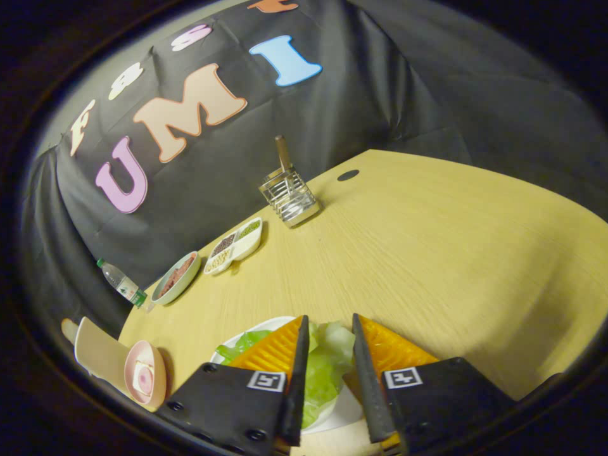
Please report the distance between the lens and the spot at pixel (349, 164).
=> 56.7 centimeters
Is the spot at pixel (391, 297) further back in the scene than the spot at pixel (156, 219)? (Y/N)
=> N
what's the real distance the spot at pixel (372, 242) to the spot at pixel (410, 330)
=> 12.8 centimeters
